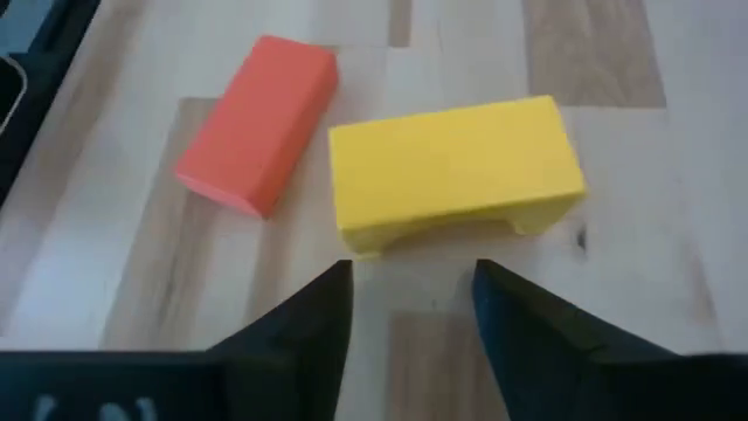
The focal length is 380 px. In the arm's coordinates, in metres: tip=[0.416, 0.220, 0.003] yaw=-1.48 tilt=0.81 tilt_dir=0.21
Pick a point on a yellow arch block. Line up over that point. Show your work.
Yellow arch block: pixel (455, 171)
Where the gripper would land: (415, 281)
Offset right in the image: about 0.011 m
Offset up in the image: about 0.019 m
Image right, in the arm's axes = (cos(yaw), sin(yaw)) = (cos(-1.48), sin(-1.48)) = (0.091, -0.996)
Image up, in the arm's axes = (-sin(yaw), cos(yaw)) = (0.996, 0.091)
Move = offset right * image right + offset up * image up = 0.011 * (0.091, -0.996) + 0.019 * (0.996, 0.091) = (0.020, -0.009) m
Target = tip + move = (0.416, 0.220) + (0.020, -0.009) = (0.436, 0.211) m
Length of the move = sqrt(0.020^2 + (-0.009)^2) = 0.022 m
Lined up before moving (within 0.02 m)? 0.022 >= 0.02, so no
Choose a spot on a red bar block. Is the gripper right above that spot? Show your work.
Red bar block: pixel (260, 122)
Where the gripper would land: (415, 281)
Offset right in the image: about -0.047 m
Offset up in the image: about 0.047 m
Image right, in the arm's axes = (cos(yaw), sin(yaw)) = (cos(-1.48), sin(-1.48)) = (0.091, -0.996)
Image up, in the arm's axes = (-sin(yaw), cos(yaw)) = (0.996, 0.091)
Move = offset right * image right + offset up * image up = -0.047 * (0.091, -0.996) + 0.047 * (0.996, 0.091) = (0.043, 0.051) m
Target = tip + move = (0.416, 0.220) + (0.043, 0.051) = (0.459, 0.271) m
Length of the move = sqrt(0.043^2 + 0.051^2) = 0.067 m
Lined up (within 0.02 m)? 0.067 >= 0.02, so no
